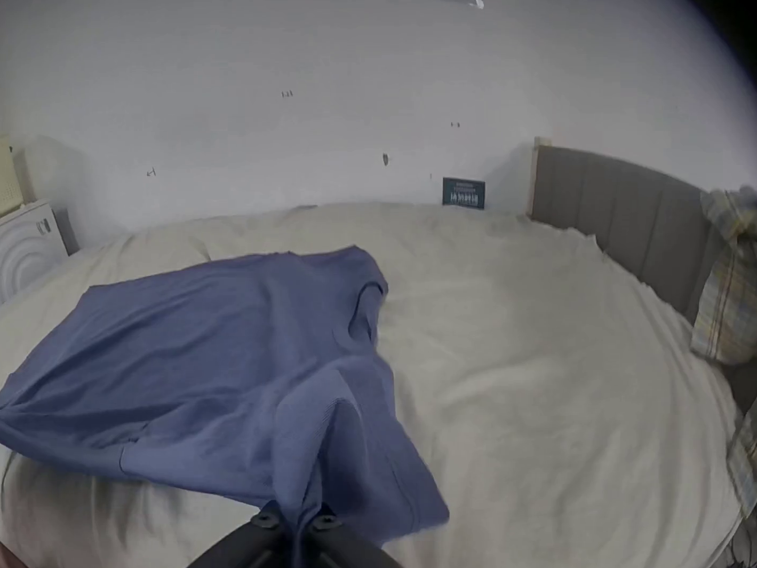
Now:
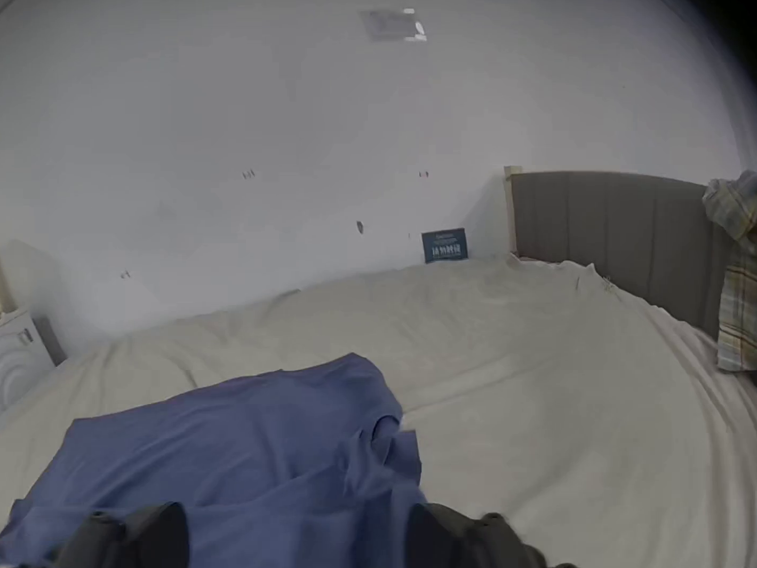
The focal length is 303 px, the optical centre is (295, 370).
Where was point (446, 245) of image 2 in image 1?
[465, 194]
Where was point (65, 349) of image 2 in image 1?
[81, 242]
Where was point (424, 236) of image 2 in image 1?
[445, 180]
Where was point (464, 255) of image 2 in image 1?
[480, 206]
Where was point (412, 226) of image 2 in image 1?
[435, 169]
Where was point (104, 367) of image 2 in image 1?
[121, 251]
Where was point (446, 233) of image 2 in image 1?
[466, 183]
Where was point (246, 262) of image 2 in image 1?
[270, 174]
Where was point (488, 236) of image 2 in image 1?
[507, 196]
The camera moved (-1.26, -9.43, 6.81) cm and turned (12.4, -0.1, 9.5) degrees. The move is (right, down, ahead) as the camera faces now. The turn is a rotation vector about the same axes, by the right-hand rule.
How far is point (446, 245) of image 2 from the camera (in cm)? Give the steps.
Same point in image 1: (465, 194)
Lens distortion: too large to triangulate
Depth by eye ≈ 98.3 cm
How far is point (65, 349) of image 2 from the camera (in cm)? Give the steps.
Same point in image 1: (81, 242)
Lens distortion: too large to triangulate
Depth by eye ≈ 135.4 cm
